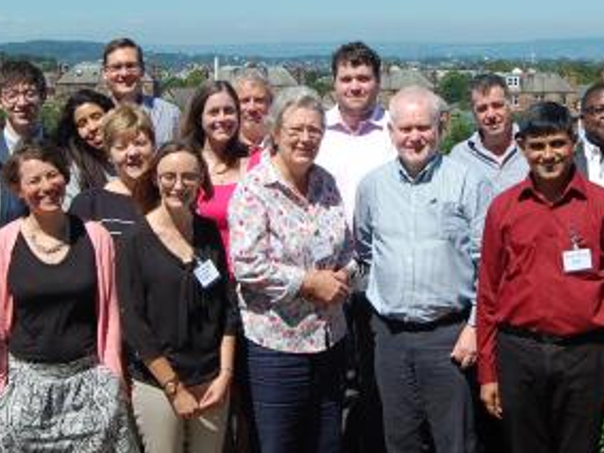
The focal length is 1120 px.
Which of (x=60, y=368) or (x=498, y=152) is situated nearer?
(x=60, y=368)

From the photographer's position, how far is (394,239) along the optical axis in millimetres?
3958

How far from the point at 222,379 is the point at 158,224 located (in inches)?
22.3

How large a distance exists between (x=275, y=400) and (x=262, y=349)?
190mm

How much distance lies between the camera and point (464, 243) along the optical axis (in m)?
3.98

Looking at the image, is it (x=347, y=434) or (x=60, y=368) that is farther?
(x=347, y=434)

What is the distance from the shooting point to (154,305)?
12.2ft

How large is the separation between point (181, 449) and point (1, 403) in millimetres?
644

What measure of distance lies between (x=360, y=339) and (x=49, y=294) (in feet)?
5.01

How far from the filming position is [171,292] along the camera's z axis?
12.2 feet

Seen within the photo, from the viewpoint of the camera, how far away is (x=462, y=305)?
13.0 ft

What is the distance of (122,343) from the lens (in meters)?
3.78

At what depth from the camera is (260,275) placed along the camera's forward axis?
3.84 metres

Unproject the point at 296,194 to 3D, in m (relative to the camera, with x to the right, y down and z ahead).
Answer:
(-0.02, -0.11, 3.94)

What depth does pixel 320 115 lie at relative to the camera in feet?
13.0

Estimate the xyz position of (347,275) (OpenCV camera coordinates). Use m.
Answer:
(0.16, 0.18, 4.01)

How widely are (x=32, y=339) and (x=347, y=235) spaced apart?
45.3 inches

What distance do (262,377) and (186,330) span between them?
369 mm

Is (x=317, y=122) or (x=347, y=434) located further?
(x=347, y=434)

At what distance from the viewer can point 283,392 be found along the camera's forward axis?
13.0ft

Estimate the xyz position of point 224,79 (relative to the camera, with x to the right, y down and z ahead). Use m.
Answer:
(-0.31, -0.60, 4.65)
